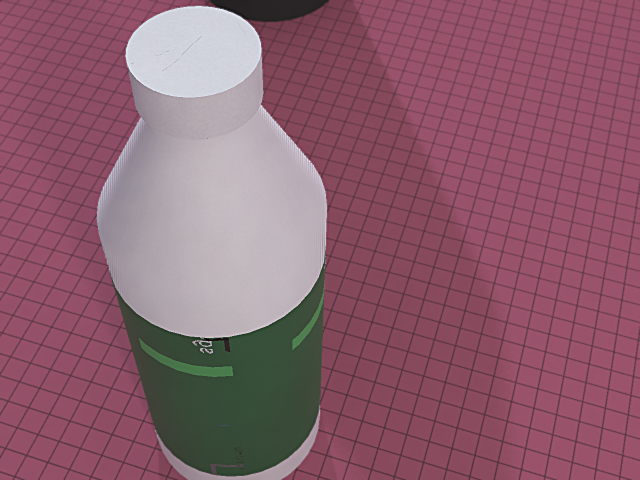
- Give me the depth of the point at (263, 425).
A) 13.4 cm B) 29.3 cm
- B
- camera-to-point at (526, 135) minus camera-to-bottle at (217, 253)?
A) 10.6 cm B) 21.3 cm
- B
- Quick one: depth of the point at (12, 479)?
A) 33.2 cm B) 20.6 cm
- A
- Which one is closer up, the point at (15, 5) or the point at (190, 211)?
A) the point at (190, 211) B) the point at (15, 5)
- A
- Estimate how far from the lens the point at (211, 206) is.
A) 21.9 cm B) 31.9 cm
- A
- Could you check if the point at (255, 243) is closer to the camera than 10 cm?
A) Yes B) No
- B
